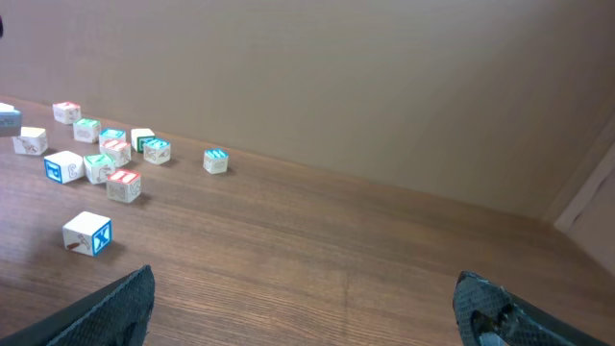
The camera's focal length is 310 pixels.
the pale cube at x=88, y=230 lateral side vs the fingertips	Left.
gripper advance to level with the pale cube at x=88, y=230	180 mm.
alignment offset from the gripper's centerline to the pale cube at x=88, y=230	214 mm to the left, then 107 mm down.
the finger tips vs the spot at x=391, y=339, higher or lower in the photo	Higher.
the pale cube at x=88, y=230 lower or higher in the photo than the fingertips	Higher.
